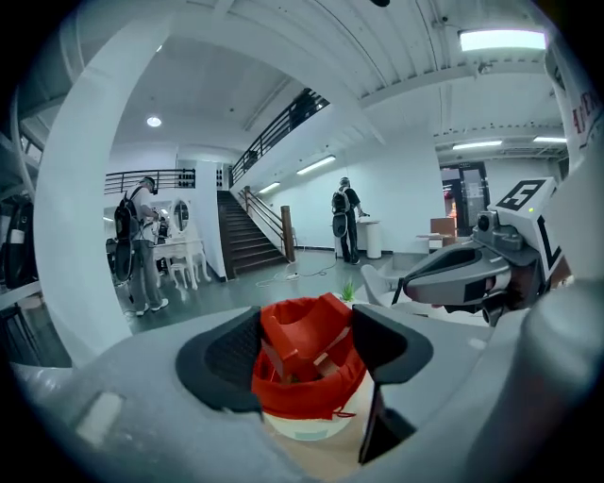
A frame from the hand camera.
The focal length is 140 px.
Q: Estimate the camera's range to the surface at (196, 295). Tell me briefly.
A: Somewhere near 5.4 ft.
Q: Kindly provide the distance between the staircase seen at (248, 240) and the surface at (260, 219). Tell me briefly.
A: Somewhere around 3.3 ft.
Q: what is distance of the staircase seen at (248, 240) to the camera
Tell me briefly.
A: Around 10.9 ft.
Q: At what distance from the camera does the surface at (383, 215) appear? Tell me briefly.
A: 9.0 ft, roughly.
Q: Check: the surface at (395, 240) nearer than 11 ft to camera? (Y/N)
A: Y.
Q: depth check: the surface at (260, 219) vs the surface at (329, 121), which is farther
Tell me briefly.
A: The surface at (260, 219).
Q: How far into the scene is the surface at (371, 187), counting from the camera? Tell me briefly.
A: Close to 9.3 ft.
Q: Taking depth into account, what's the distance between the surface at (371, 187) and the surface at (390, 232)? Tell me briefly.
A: Around 3.5 ft, point to point.
